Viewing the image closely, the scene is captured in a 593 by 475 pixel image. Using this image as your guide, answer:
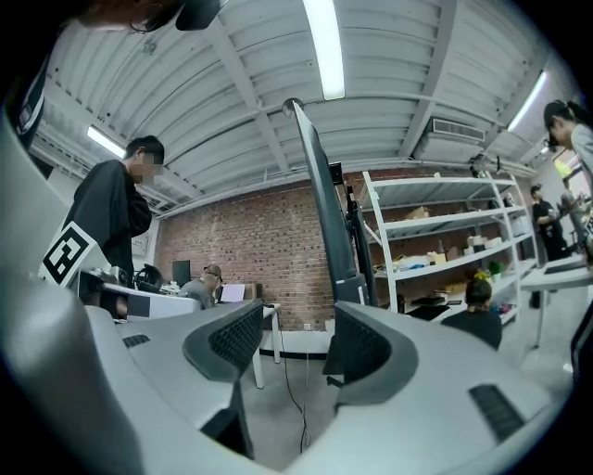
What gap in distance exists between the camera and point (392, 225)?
100.0cm

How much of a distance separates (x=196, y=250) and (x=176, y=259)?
2.329ft

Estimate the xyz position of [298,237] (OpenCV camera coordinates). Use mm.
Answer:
(17, 17, 1825)

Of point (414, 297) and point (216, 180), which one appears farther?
point (216, 180)

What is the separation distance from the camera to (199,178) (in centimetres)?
222.3

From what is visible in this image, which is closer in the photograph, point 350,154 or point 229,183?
point 350,154

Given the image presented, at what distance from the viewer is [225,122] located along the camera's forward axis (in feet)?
3.690

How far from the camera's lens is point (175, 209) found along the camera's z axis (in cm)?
258.9

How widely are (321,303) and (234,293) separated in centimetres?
103.7

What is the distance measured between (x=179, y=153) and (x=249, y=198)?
137.7cm

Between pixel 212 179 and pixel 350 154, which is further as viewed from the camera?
pixel 212 179

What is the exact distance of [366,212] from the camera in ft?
5.451

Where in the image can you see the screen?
[324,212]

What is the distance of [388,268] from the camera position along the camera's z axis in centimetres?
92.2

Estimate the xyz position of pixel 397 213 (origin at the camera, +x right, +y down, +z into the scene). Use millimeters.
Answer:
(1278, -278, 1538)

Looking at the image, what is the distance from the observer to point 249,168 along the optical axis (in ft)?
7.068

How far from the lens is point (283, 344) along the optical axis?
1.483 m

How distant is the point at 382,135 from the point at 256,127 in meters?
1.715
